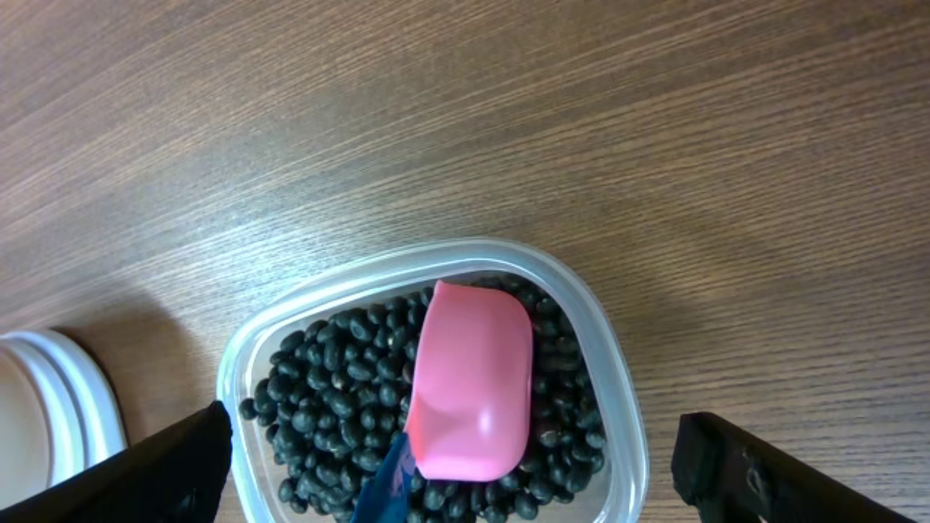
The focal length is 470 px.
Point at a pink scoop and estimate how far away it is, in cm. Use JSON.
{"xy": [470, 401], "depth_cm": 15.6}
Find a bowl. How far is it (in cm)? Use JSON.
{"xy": [393, 273], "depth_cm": 17.3}
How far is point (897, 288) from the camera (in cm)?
17.6
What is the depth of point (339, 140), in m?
0.26
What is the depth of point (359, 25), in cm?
25.1
